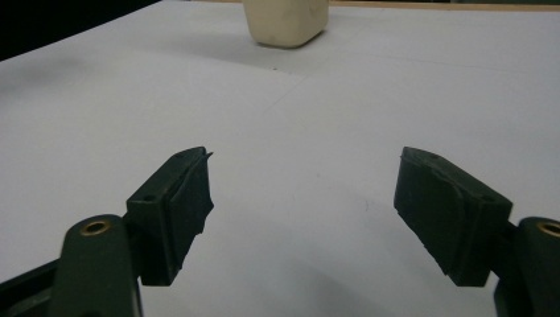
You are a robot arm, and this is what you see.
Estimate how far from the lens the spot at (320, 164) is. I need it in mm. 186 mm
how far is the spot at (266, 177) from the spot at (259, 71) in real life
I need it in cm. 15.5 cm
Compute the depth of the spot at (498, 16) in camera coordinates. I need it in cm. 31.9 cm
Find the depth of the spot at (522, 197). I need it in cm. 14.7 cm
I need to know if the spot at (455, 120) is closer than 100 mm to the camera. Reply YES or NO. NO
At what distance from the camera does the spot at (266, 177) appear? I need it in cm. 18.5 cm
